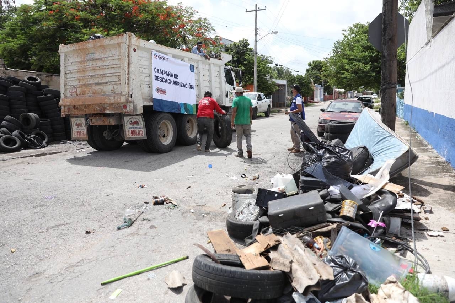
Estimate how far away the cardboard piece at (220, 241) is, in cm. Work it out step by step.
Opposite edges: (206, 231), (236, 253)
Actual size ≈ 37.5 cm
Size in the image = √((236 - 206)² + (253 - 231)²) = 37 px
Focal length ≈ 320 px
Depth = focal length · actual size / size in the image = 320 · 37.5 / 37 = 324.3 cm
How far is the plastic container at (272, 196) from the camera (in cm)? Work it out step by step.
Opposite edges: (257, 190), (287, 196)
Actual size ≈ 37.3 cm
Size in the image = √((287 - 257)² + (196 - 190)²) = 31 px
Depth = focal length · actual size / size in the image = 320 · 37.3 / 31 = 385.0 cm
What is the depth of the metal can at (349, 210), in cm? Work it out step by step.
Opposite edges: (350, 200), (346, 219)
Actual size ≈ 22.0 cm
Size in the image = √((350 - 346)² + (219 - 200)²) = 19 px
Depth = focal length · actual size / size in the image = 320 · 22.0 / 19 = 370.5 cm
